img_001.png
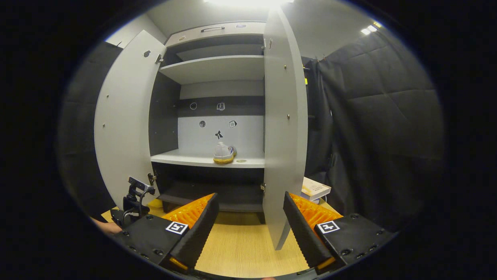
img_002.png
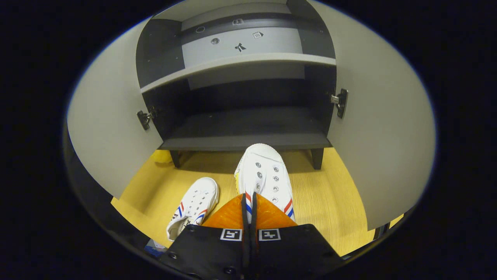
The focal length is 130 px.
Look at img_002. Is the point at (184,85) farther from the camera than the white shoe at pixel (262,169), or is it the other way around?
The point at (184,85).

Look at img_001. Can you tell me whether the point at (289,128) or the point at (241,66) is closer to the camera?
The point at (289,128).

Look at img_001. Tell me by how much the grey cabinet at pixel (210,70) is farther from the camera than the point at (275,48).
265 mm.

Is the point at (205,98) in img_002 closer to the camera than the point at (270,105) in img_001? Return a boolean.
False

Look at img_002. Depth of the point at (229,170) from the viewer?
352 mm.

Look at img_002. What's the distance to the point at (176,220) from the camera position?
176 mm.

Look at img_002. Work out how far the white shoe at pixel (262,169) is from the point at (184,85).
488 mm.

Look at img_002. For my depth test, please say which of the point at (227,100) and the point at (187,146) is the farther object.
The point at (227,100).

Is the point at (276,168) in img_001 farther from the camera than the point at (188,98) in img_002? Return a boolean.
False

